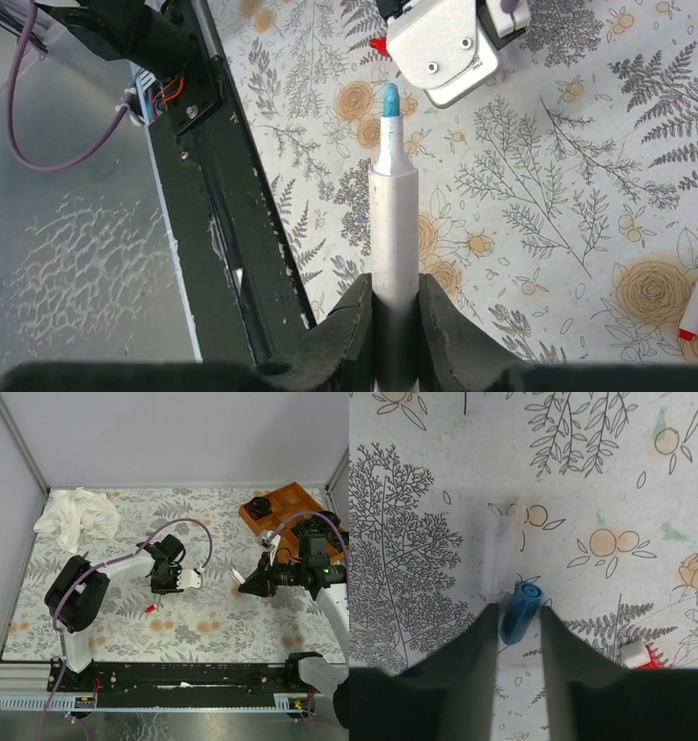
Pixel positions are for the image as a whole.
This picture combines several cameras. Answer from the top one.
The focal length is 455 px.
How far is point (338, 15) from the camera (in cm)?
45.2
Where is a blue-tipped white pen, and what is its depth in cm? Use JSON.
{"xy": [392, 213], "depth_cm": 11.1}
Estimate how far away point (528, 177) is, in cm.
33.1
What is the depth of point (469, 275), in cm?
33.4
